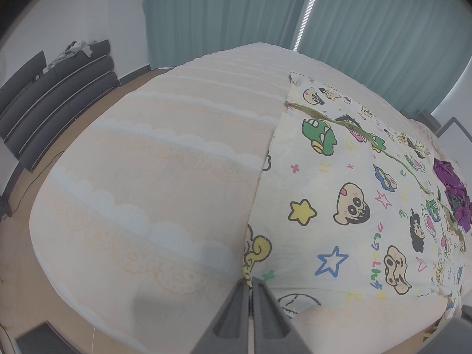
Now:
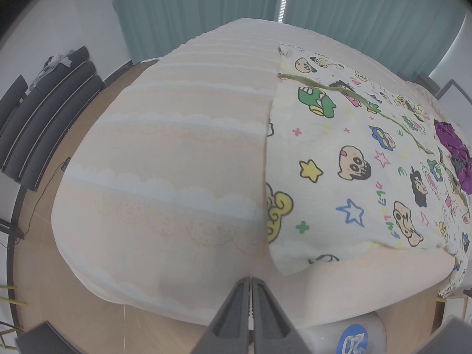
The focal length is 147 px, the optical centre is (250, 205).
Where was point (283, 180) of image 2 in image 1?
[267, 222]
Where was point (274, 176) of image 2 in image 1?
[259, 218]
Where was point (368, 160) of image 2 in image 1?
[368, 202]
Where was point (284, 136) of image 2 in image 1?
[281, 172]
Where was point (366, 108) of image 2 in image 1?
[370, 145]
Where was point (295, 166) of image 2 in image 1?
[285, 208]
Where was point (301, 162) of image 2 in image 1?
[292, 203]
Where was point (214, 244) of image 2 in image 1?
[181, 291]
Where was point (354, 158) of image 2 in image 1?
[354, 199]
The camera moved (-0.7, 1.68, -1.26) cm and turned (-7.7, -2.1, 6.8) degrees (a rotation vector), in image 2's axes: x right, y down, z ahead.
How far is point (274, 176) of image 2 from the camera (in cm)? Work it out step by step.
In image 1: (259, 218)
Lens distortion: small
With the camera's turn undone = (259, 218) rotated by (7.7, 2.1, -6.8) degrees = (265, 197)
Disparity in y = 197 - 176 = 21 px
Pixels from centre = 197 - 205 = -8 px
Depth = (focal length * move down - pixels from centre * move ahead) / disparity = (147 * 1.68 - (-8) * (-1.26)) / 21 = (246.96 - 10.08) / 21 = 236.88 / 21 = 11.3 cm
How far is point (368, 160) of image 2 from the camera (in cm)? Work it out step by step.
In image 1: (368, 202)
Lens distortion: too large to triangulate
Depth ~ 12.4 cm
